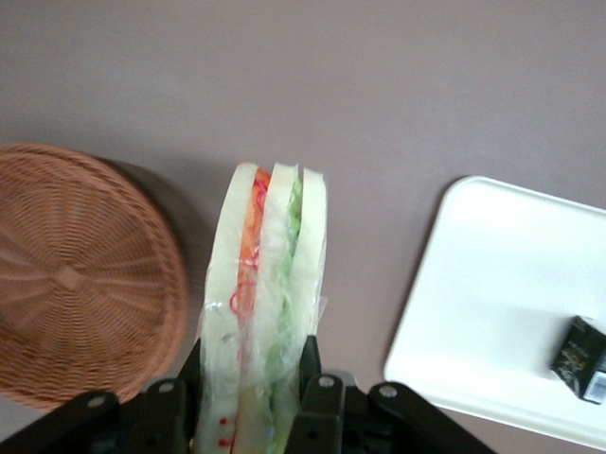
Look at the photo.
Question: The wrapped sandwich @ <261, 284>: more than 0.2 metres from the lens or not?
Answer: no

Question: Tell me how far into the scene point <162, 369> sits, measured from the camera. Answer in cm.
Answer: approx. 39.0 centimetres

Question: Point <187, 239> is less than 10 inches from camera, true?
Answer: no

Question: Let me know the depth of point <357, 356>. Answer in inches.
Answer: approx. 17.1 inches

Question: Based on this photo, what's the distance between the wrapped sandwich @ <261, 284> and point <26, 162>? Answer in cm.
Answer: approx. 34.2 centimetres

